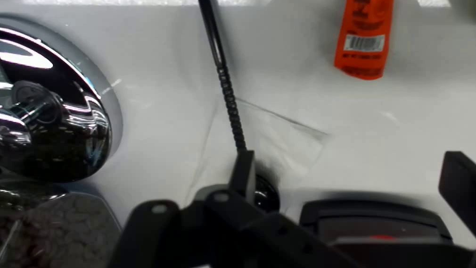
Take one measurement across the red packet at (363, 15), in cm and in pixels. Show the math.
Actual span ≈ 2.9 cm
Edge pixels: (343, 13), (391, 20)
Span in the image = √((391 − 343)² + (20 − 13)²) = 49 px
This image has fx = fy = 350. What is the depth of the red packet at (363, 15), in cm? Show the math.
Depth = focal length × actual span ÷ span in the image = 350 × 2.9 ÷ 49 = 20.7 cm
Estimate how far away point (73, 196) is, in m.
0.27
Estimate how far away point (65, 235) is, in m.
0.25
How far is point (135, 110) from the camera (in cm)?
25.6
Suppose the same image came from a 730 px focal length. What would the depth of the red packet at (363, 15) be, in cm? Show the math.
Depth = focal length × actual span ÷ span in the image = 730 × 2.9 ÷ 49 = 43.2 cm
